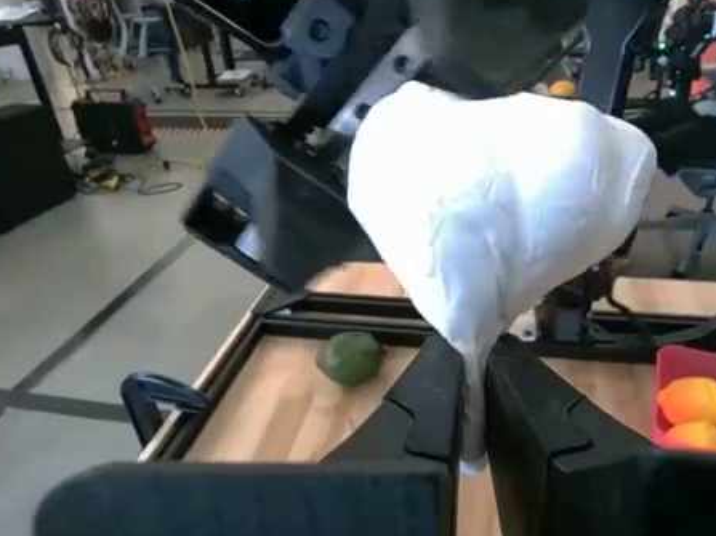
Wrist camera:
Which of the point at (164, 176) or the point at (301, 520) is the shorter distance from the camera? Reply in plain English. Measured from the camera, the closer of the point at (164, 176) and the point at (301, 520) is the point at (301, 520).
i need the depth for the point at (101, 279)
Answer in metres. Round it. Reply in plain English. Relative to the camera, the point at (101, 279) sits at a depth of 2.7 m.
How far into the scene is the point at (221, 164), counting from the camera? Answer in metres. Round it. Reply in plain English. The depth of the point at (221, 164) is 0.2 m.
